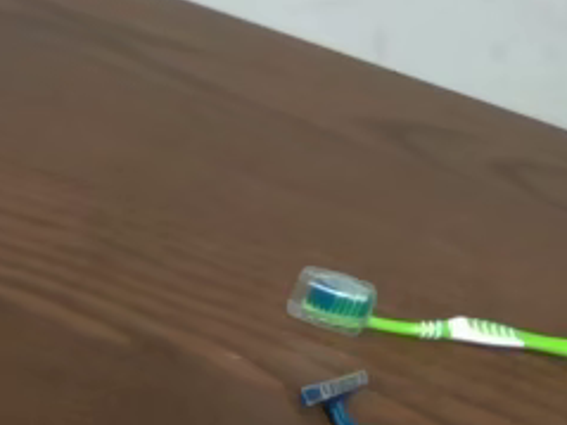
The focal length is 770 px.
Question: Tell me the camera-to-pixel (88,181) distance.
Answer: About 41.4 cm.

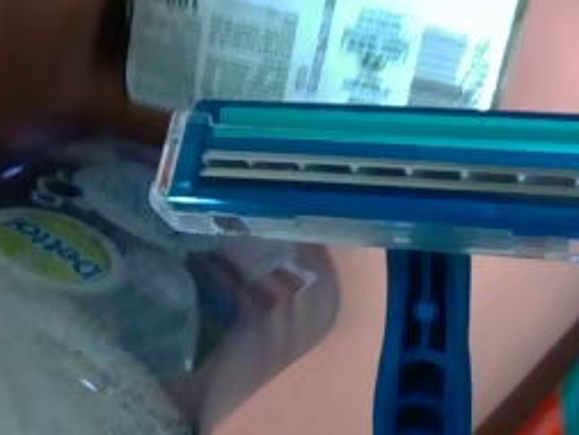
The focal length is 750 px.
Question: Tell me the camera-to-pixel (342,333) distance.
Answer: About 20.8 cm.

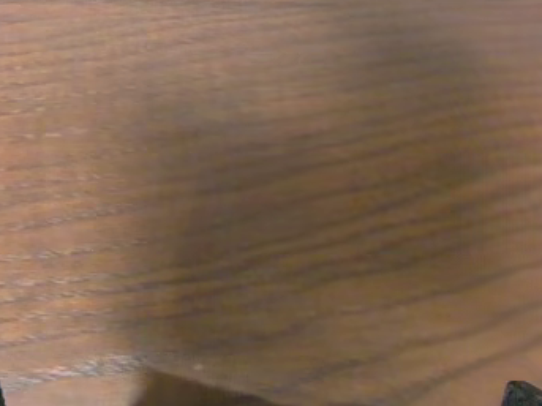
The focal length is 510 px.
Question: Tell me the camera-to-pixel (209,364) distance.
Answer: About 16.3 cm.

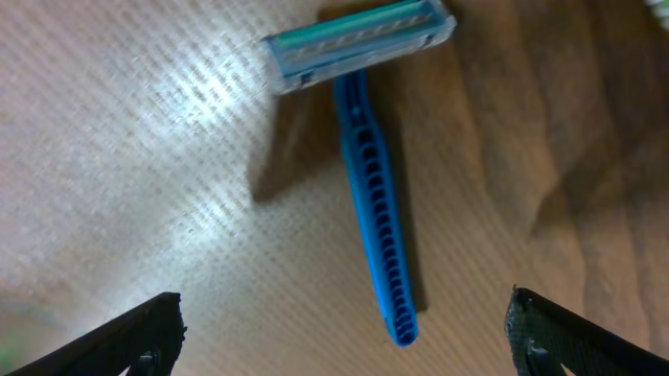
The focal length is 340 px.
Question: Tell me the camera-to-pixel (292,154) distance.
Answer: About 10.5 cm.

